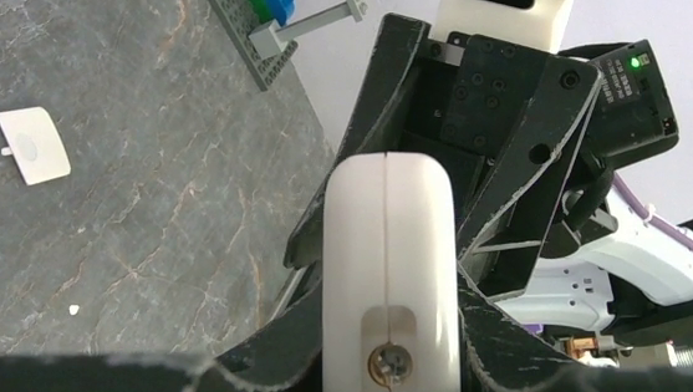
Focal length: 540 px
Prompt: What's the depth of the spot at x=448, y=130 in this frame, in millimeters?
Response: 237 millimeters

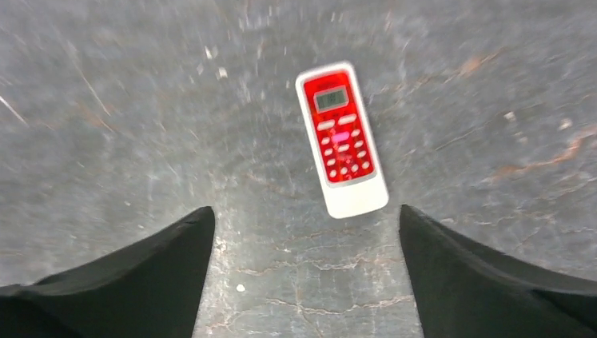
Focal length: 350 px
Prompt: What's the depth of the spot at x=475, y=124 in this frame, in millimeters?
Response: 305 millimeters

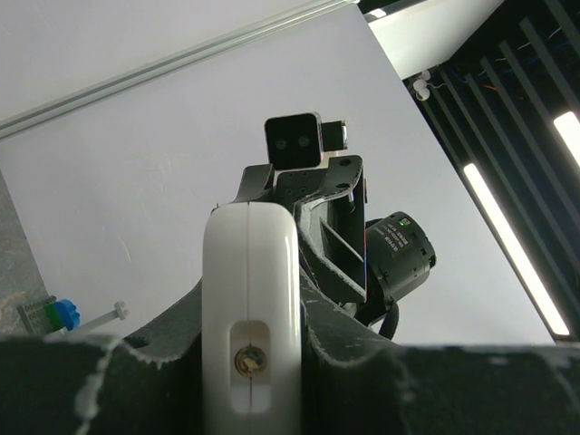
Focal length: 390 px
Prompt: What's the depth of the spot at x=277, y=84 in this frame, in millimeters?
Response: 942 millimeters

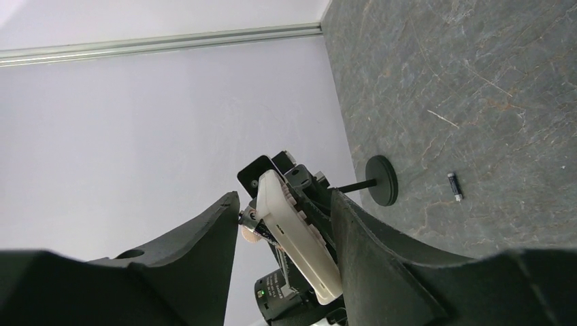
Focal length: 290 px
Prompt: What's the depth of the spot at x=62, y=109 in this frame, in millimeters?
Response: 776 millimeters

